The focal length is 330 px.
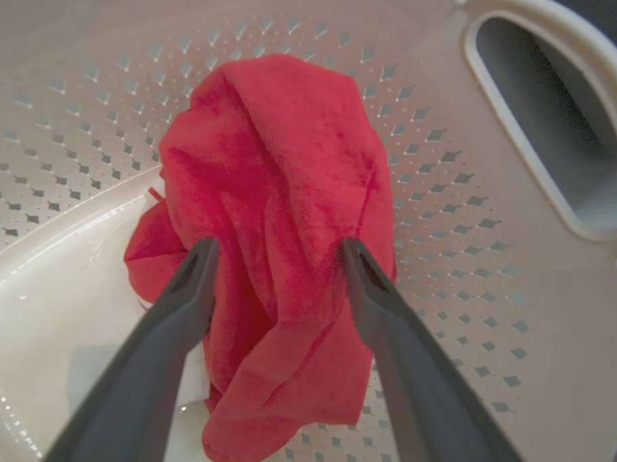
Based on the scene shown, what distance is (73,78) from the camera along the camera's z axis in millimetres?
121

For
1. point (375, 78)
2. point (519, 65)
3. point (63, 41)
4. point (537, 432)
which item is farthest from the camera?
point (519, 65)

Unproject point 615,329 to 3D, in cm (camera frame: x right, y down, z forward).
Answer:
(11.3, 3.7, 12.2)

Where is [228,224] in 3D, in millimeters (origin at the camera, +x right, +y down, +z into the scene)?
(-30, -2, 121)

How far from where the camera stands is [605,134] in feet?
0.955

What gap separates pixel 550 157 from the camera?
0.345 meters

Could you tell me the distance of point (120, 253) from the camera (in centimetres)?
19.7

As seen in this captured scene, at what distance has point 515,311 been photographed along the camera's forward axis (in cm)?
15.3

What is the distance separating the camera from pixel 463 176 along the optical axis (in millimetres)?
157

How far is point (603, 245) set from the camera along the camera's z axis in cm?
12.3

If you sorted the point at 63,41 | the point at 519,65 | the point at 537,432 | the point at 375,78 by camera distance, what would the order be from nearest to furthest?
the point at 63,41 < the point at 537,432 < the point at 375,78 < the point at 519,65

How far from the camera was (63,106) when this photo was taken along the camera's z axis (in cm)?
12.9

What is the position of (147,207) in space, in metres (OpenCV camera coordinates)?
(-0.102, -0.015, 0.202)

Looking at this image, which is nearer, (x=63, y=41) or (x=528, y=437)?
(x=63, y=41)

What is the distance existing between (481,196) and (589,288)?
0.178 feet

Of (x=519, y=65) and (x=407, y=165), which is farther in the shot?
(x=519, y=65)

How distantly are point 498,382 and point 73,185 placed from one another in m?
0.236

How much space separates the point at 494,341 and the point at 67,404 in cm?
23.2

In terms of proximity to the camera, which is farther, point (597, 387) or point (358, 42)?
point (358, 42)

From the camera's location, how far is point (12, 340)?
0.575ft

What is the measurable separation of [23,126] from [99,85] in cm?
3.5

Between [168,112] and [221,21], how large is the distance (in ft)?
0.187
